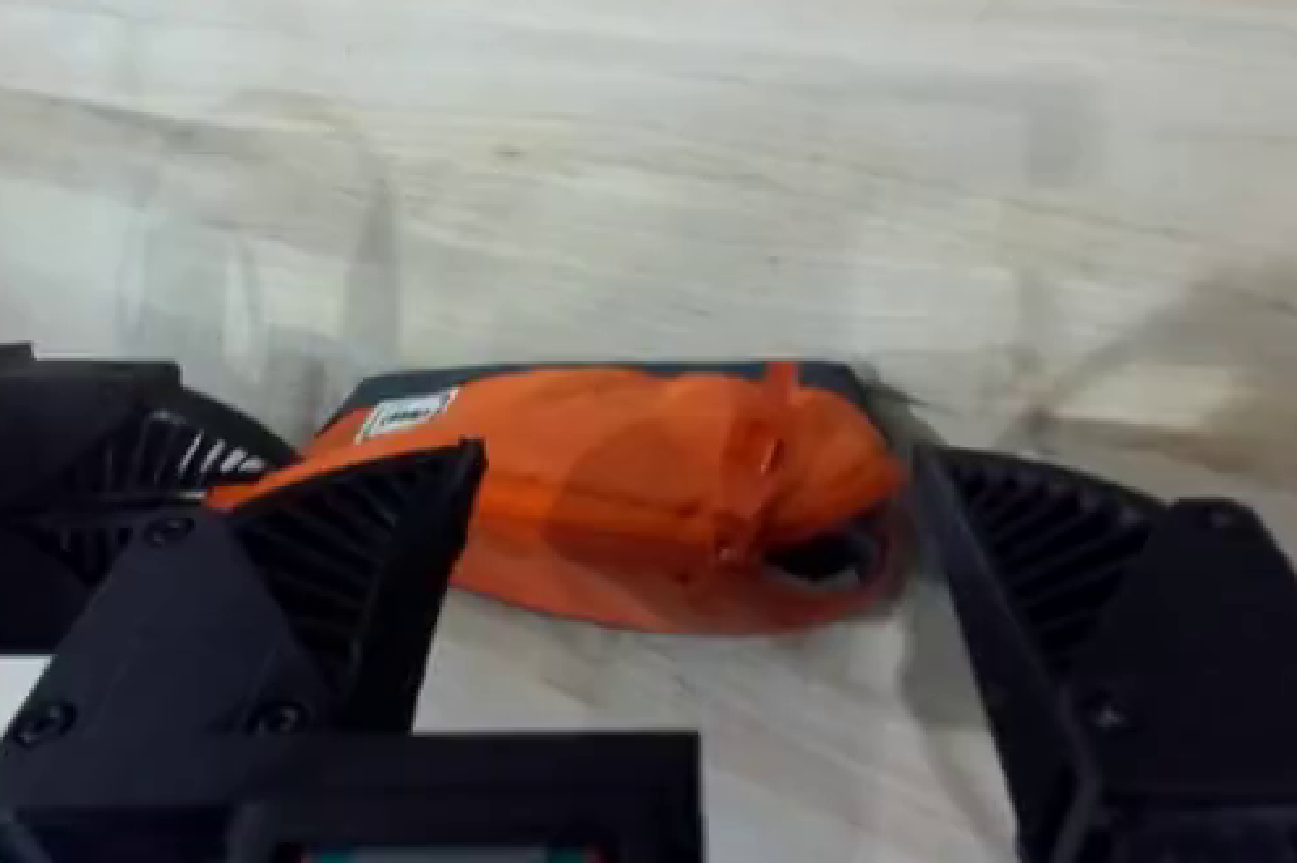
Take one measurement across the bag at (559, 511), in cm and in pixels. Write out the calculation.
True size ≈ 8.1 cm
Edge pixels: (559, 364), (559, 615)
Apparent size = 615 - 364 = 251 px
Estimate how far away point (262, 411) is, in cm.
43.4
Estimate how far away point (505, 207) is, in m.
0.378
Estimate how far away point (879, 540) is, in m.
0.273
